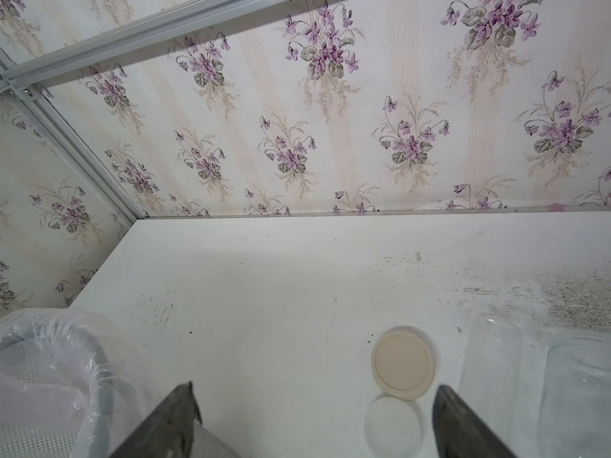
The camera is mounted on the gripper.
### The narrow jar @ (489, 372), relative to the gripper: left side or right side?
Confirmed: right.

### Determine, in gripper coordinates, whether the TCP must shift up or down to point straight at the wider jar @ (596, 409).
In the gripper frame, pointing straight at the wider jar @ (596, 409) requires the gripper to move down.

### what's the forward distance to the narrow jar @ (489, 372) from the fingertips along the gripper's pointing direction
20.3 cm ahead.

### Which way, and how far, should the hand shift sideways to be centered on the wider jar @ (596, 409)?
About 30.6 cm to the right, I think.

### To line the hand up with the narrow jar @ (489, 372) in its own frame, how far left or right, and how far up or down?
You'd move 22.0 cm to the right and 22.9 cm down.

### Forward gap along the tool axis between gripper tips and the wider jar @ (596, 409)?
About 15.1 cm.

